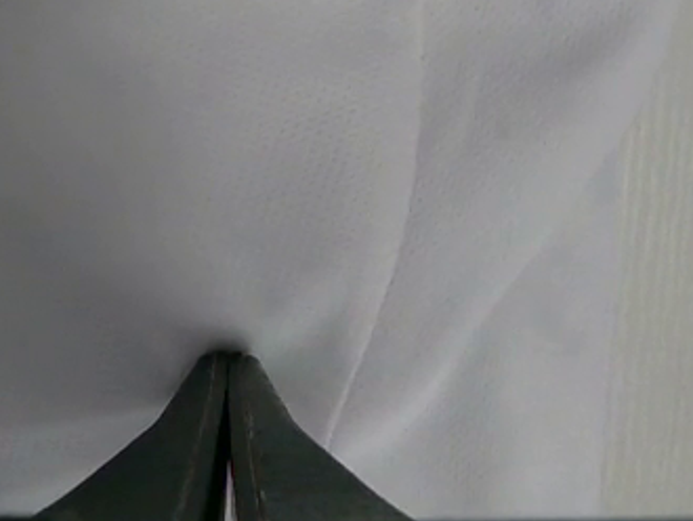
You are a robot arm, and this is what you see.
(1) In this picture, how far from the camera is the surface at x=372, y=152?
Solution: That's 0.151 m.
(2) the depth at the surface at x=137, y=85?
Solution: Roughly 0.135 m.
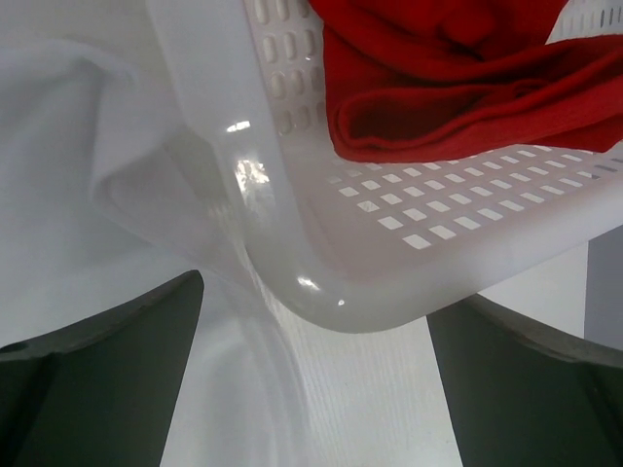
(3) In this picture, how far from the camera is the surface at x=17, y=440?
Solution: That's 0.062 m.
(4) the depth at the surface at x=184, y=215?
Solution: Roughly 0.186 m.
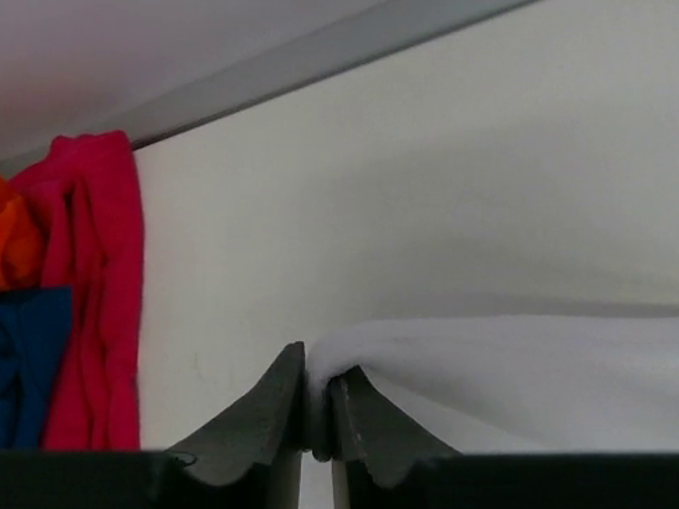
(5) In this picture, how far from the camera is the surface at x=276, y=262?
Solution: That's 0.262 m.
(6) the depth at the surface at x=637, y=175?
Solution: Roughly 0.195 m.
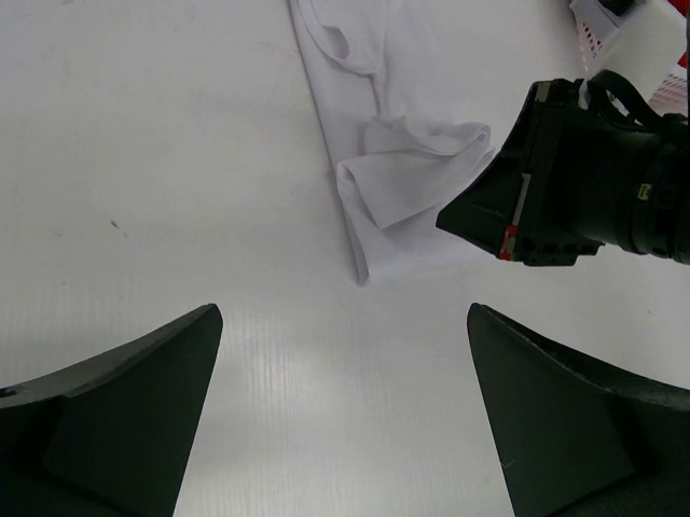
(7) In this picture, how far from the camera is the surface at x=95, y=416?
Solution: That's 0.077 m.
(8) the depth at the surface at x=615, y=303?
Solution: Roughly 0.485 m.
